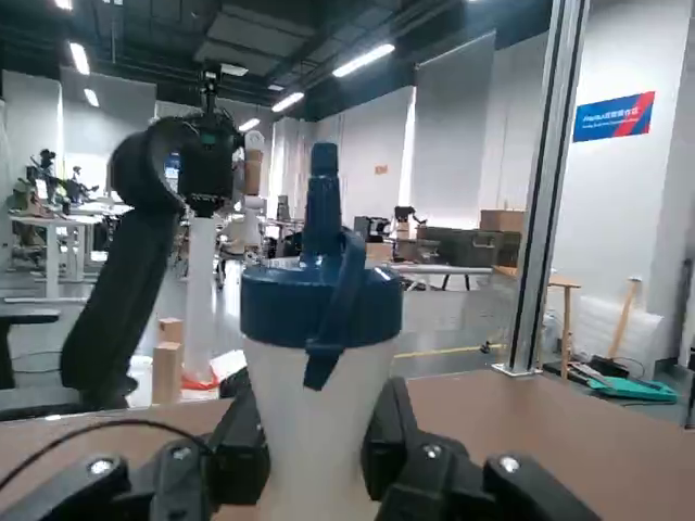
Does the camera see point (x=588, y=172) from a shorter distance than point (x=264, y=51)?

Yes.

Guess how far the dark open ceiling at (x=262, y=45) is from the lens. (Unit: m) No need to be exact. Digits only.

5.9

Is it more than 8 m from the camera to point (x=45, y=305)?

No.

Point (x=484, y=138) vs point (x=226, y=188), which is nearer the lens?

point (x=226, y=188)

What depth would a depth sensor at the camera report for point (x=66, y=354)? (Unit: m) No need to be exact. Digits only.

1.0

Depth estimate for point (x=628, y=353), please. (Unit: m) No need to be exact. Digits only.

3.1

